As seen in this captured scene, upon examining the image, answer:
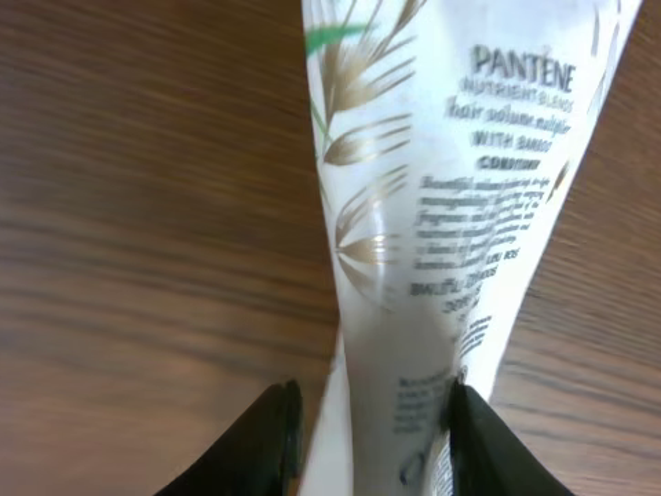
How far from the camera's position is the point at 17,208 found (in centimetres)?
10.3

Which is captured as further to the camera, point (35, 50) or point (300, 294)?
point (300, 294)

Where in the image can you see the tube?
[478, 207]

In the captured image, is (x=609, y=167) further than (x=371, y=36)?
Yes

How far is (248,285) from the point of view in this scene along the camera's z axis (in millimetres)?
117

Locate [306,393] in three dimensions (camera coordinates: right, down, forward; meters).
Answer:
(-0.007, 0.043, 0.132)

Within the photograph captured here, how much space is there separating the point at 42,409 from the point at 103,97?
0.083 metres

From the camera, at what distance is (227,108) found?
10.1 centimetres

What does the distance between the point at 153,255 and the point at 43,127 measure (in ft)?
0.115

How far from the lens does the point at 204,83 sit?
3.89 inches

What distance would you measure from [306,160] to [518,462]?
0.076 meters

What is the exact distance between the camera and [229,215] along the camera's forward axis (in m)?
0.110

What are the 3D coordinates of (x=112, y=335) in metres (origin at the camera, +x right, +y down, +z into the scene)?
(-0.055, 0.022, 0.117)

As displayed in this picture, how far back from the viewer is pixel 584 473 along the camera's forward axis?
164mm

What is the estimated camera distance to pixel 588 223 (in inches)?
4.90

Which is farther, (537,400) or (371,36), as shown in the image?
(537,400)

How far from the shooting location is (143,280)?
4.45 inches

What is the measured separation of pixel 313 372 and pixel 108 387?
0.179ft
